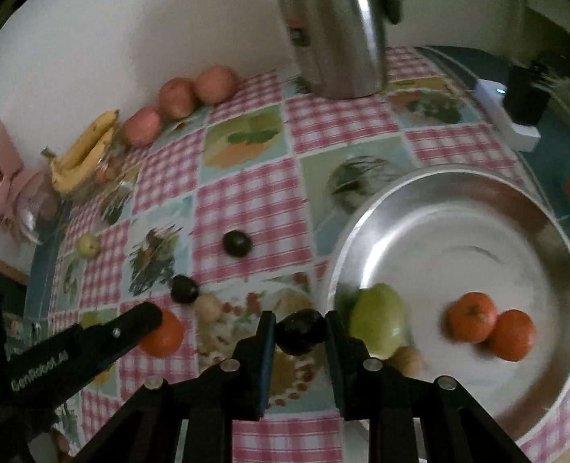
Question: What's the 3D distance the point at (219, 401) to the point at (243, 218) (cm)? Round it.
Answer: approx 20 cm

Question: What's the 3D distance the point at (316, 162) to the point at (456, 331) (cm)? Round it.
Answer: approx 20 cm

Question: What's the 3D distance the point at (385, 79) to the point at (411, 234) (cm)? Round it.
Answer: approx 23 cm

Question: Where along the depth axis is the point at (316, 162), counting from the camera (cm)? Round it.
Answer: Roughly 25 cm.

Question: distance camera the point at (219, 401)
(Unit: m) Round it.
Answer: The point at (219, 401) sits about 0.06 m away.

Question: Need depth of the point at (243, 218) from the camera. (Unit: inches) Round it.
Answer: Depth: 10 in.

